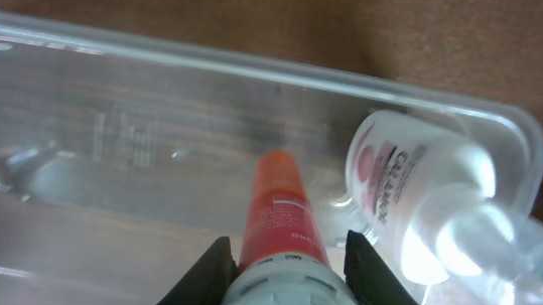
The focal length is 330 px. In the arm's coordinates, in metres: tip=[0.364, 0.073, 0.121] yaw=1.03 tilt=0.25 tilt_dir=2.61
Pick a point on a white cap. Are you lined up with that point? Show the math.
White cap: pixel (285, 288)
Where the gripper would land: (276, 155)
Error right in the picture ~ 0.003 m
Error up in the picture ~ 0.007 m, after correcting for the viewing angle (in raw pixels, the point is below the landing spot)
Picture right, in the arm's axes = (cos(yaw), sin(yaw)) = (cos(1.03), sin(1.03)) = (0.515, 0.857)
Picture up, in the arm's axes = (-sin(yaw), cos(yaw)) = (-0.857, 0.515)
Move = error right * picture right + error up * picture up = 0.003 * (0.515, 0.857) + 0.007 * (-0.857, 0.515) = (-0.004, 0.006) m
Target = tip + move = (0.364, 0.073) + (-0.004, 0.006) = (0.360, 0.079) m
Length of the move = sqrt((-0.004)**2 + 0.006**2) = 0.007 m
Lined up (within 0.02 m)? 0.007 < 0.02, so yes
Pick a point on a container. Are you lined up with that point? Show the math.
Container: pixel (147, 117)
Where the gripper would land: (276, 155)
Error right in the picture ~ -0.087 m
Error up in the picture ~ 0.023 m
Picture right, in the arm's axes = (cos(yaw), sin(yaw)) = (cos(1.03), sin(1.03)) = (0.515, 0.857)
Picture up, in the arm's axes = (-sin(yaw), cos(yaw)) = (-0.857, 0.515)
Move = error right * picture right + error up * picture up = -0.087 * (0.515, 0.857) + 0.023 * (-0.857, 0.515) = (-0.065, -0.063) m
Target = tip + move = (0.364, 0.073) + (-0.065, -0.063) = (0.299, 0.010) m
Length of the move = sqrt((-0.065)**2 + (-0.063)**2) = 0.091 m
Lined up (within 0.02 m)? 0.091 >= 0.02, so no
